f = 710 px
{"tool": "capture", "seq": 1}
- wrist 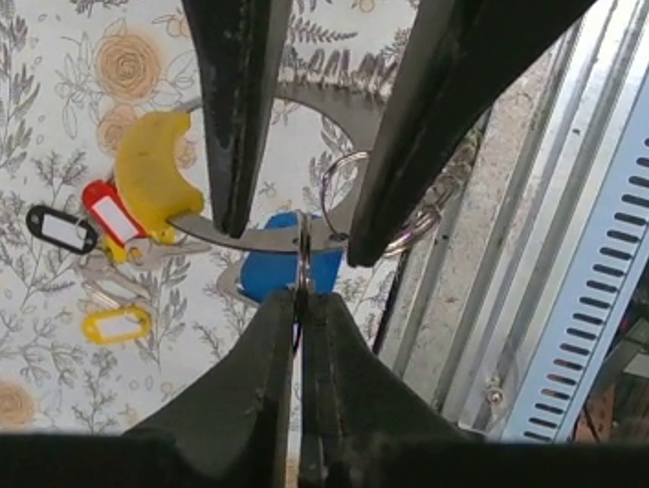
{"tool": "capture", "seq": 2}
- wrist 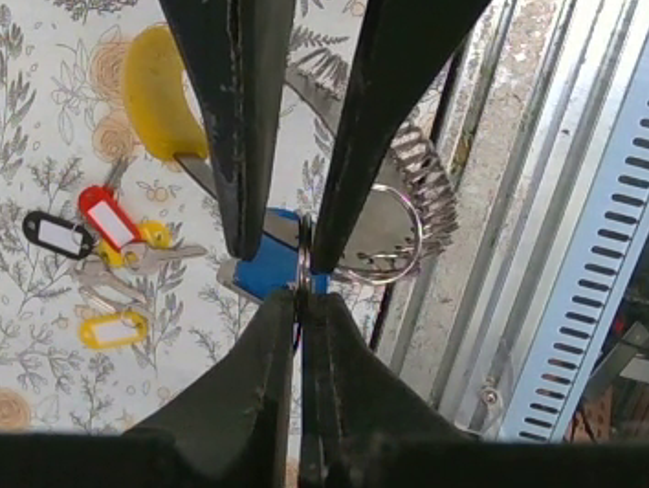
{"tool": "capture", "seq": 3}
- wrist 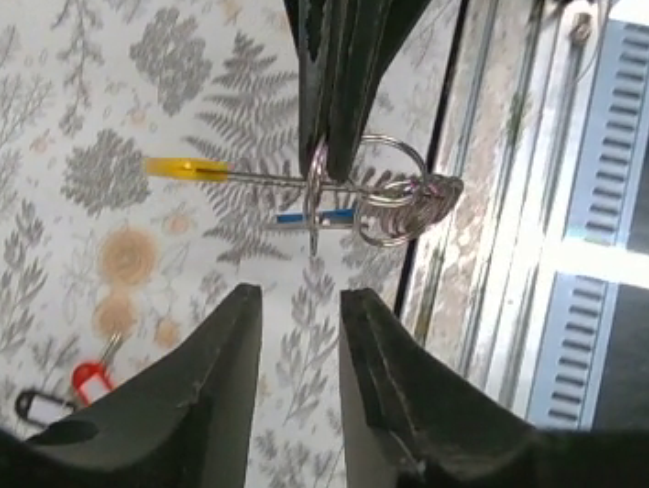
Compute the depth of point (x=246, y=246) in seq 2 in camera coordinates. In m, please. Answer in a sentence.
Seen from the camera, point (x=246, y=246) in seq 2 lies at a depth of 0.138 m.
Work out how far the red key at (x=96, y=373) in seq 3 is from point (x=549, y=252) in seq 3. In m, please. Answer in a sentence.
distance from the red key at (x=96, y=373) in seq 3 to point (x=549, y=252) in seq 3 is roughly 0.304 m
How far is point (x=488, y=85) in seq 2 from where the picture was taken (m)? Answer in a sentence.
The distance from the camera to point (x=488, y=85) in seq 2 comes out to 0.389 m.
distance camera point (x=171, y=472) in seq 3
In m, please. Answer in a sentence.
The range from the camera to point (x=171, y=472) in seq 3 is 0.064 m.
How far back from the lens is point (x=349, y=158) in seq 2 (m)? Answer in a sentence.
The distance from the camera to point (x=349, y=158) in seq 2 comes out to 0.114 m.
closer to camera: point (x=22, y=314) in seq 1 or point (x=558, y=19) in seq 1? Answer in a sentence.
Between point (x=558, y=19) in seq 1 and point (x=22, y=314) in seq 1, the nearer to the camera turns out to be point (x=558, y=19) in seq 1.
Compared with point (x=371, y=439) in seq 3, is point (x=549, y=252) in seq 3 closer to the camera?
no
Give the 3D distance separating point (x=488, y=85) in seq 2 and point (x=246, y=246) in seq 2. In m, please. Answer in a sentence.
Going straight from point (x=488, y=85) in seq 2 to point (x=246, y=246) in seq 2 covers 0.286 m.
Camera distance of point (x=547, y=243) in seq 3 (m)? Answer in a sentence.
Relative to the camera, point (x=547, y=243) in seq 3 sits at a depth of 0.458 m.
